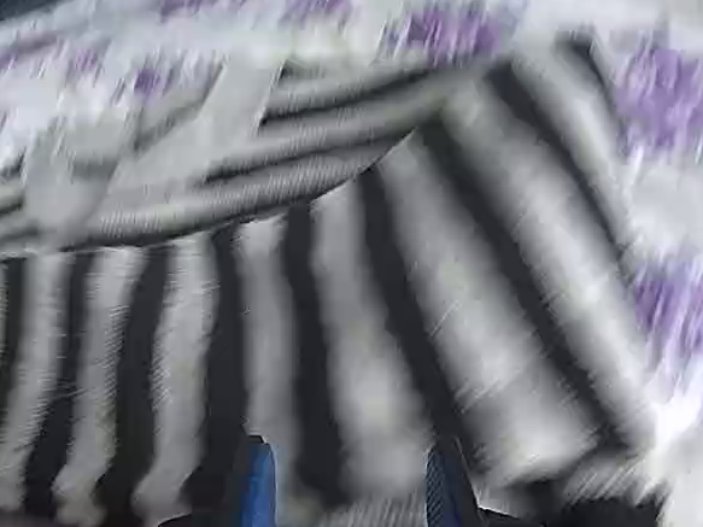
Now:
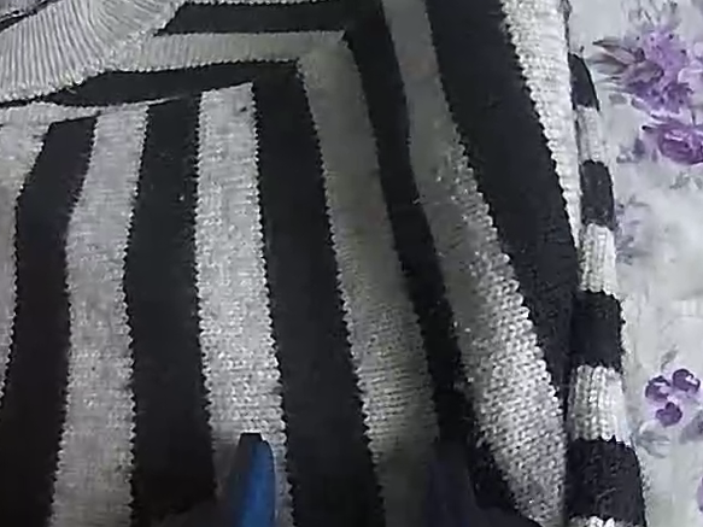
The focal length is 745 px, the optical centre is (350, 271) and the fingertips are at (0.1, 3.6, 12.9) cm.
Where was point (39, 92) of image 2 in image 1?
[181, 187]
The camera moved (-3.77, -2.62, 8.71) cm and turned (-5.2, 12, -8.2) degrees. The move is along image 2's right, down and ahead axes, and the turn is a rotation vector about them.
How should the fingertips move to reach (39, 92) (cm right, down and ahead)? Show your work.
In image 1: (181, 187)
Lens distortion: too large to triangulate
Depth by eye ~ 19.7 cm
Right of the camera ~ -9.0 cm
Down from the camera ~ -5.2 cm
From the fingertips = (right, down, depth) - fingertips = (-9.0, -5.2, 19.7) - (0.1, 3.6, 12.9) = (-9.1, -8.8, 6.8) cm
Is that point where the fingertips would close? no
